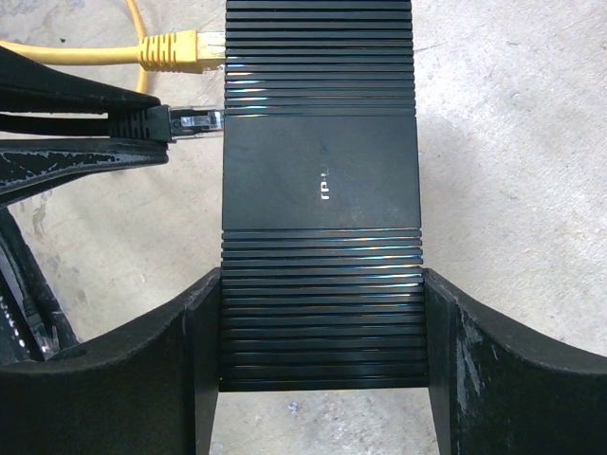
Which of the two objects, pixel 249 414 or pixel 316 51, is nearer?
pixel 316 51

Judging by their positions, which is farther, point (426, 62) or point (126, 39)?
point (126, 39)

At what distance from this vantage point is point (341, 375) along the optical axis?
0.13 meters

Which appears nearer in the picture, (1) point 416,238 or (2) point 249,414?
(1) point 416,238

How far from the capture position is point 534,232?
195 mm

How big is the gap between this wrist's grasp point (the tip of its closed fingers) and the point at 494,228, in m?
0.11

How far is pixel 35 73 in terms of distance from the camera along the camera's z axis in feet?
0.40

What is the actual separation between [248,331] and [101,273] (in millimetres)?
191

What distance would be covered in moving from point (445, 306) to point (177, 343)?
0.07 meters

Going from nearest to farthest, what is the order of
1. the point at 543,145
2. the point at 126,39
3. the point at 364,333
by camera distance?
1. the point at 364,333
2. the point at 543,145
3. the point at 126,39

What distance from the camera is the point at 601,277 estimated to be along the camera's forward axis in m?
0.18

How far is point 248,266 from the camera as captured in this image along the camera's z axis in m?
0.13

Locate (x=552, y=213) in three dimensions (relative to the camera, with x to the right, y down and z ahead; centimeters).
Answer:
(12.2, -0.7, 19.4)

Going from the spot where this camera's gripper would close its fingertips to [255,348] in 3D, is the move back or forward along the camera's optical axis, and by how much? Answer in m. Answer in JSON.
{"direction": "back", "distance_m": 0.018}

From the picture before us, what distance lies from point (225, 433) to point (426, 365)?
0.15 m

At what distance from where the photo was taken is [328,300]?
0.428 ft

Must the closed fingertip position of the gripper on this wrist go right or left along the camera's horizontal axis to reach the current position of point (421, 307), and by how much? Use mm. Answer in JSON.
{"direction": "right", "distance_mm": 30}

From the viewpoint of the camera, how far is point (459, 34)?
0.22 metres

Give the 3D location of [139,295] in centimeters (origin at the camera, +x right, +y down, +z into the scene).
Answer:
(-10.4, 4.3, 26.8)

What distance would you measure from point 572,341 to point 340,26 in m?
0.17

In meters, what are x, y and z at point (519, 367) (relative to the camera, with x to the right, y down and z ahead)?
(0.044, 0.028, 0.080)

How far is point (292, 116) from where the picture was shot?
13.9cm

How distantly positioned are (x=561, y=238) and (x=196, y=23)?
26.5 centimetres

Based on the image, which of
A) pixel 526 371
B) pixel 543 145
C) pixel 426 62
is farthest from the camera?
pixel 426 62

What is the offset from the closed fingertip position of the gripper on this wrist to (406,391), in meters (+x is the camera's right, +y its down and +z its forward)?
(0.044, 0.054, 0.056)

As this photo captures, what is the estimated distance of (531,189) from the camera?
0.651ft

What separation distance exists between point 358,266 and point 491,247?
0.10m
